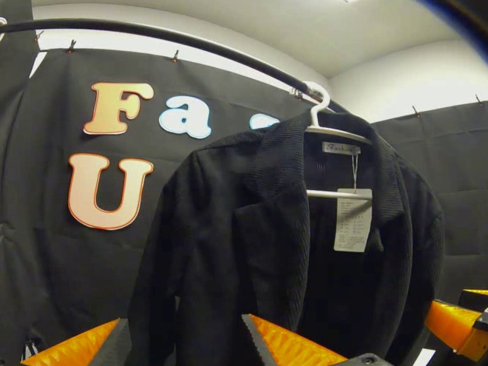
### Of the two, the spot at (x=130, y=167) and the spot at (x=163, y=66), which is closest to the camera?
the spot at (x=130, y=167)

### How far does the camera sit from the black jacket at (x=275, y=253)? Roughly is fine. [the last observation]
approximately 234 mm

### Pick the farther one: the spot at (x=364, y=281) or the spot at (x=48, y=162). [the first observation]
the spot at (x=48, y=162)

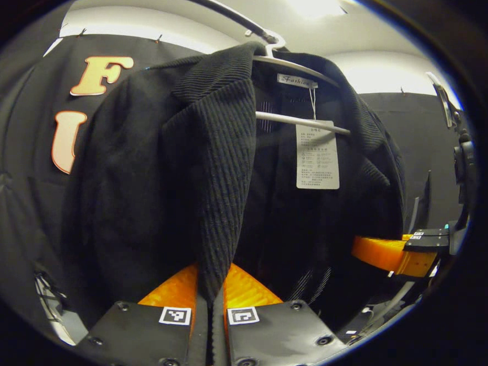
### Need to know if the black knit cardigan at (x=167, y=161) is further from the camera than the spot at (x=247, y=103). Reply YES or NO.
YES

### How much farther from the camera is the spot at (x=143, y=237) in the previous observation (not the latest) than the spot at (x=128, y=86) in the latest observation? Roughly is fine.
650 mm

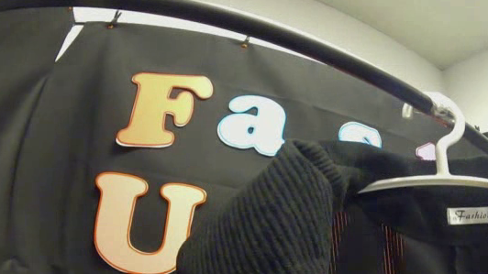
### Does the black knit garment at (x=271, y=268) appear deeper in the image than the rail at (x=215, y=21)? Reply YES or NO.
NO

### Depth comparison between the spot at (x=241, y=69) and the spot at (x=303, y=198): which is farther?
the spot at (x=241, y=69)

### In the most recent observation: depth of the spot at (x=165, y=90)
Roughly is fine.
approximately 953 mm

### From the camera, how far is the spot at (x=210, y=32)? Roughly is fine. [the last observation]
approximately 1190 mm

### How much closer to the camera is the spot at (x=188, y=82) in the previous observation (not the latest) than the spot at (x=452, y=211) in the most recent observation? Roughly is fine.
65 mm

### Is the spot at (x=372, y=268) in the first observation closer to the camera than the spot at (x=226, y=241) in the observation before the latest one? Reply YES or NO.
NO

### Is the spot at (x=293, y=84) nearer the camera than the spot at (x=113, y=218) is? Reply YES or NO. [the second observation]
NO

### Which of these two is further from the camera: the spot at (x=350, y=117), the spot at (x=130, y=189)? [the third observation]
the spot at (x=350, y=117)

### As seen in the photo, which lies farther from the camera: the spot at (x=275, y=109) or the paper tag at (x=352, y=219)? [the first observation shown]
the spot at (x=275, y=109)

